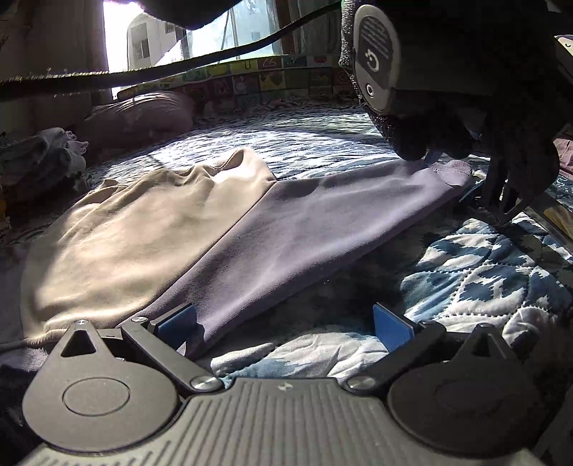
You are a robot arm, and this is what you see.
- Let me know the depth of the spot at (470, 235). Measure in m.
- 0.171 m.
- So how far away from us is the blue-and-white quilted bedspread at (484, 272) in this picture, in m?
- 0.134 m.
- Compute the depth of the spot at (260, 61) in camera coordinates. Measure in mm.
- 1465 mm.
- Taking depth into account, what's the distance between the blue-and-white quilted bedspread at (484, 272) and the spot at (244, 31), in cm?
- 196.4 cm.
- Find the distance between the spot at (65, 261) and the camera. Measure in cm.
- 20.4 cm.
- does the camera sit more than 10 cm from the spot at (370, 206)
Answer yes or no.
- Yes.
